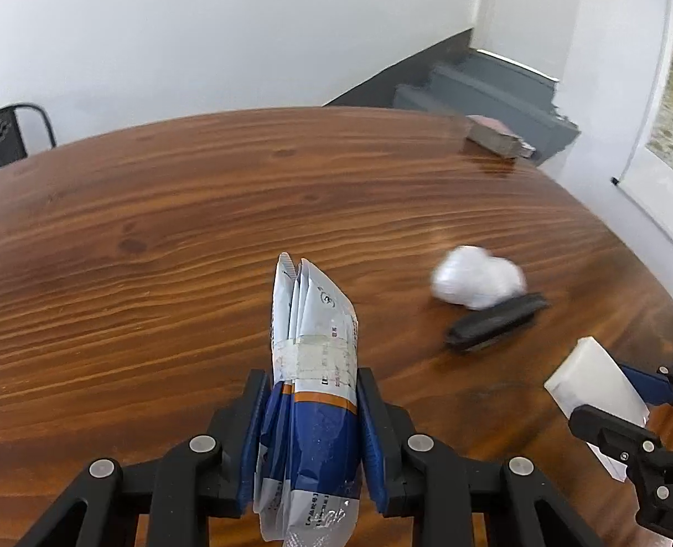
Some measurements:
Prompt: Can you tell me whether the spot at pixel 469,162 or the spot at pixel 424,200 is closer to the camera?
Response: The spot at pixel 424,200.

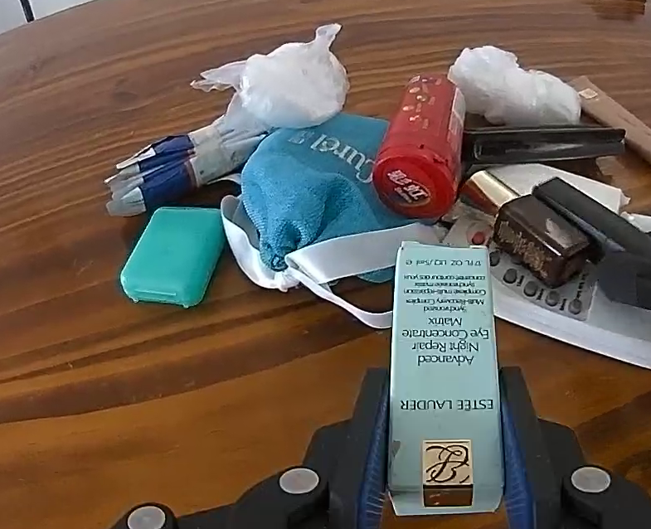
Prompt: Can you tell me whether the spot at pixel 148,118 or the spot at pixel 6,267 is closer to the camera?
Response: The spot at pixel 6,267.

